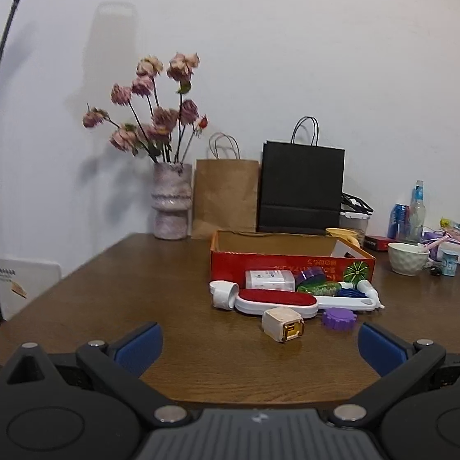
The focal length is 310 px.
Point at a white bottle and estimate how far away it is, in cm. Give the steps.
Position in the image: (269, 278)
Opposite edges: (246, 280), (294, 280)
Size in the image = 294 - 246 = 48 px
Real size ≈ 8.3 cm
Depth = focal length * real size / size in the image = 310 * 8.3 / 48 = 53.6 cm
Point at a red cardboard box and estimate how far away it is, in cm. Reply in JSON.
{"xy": [292, 260], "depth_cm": 57.9}
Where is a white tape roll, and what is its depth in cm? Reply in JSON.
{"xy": [224, 293], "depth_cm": 46.7}
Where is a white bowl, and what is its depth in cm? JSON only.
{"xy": [407, 258], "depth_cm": 72.0}
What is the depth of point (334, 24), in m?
0.893
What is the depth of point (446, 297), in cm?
59.9
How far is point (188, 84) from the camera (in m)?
0.696
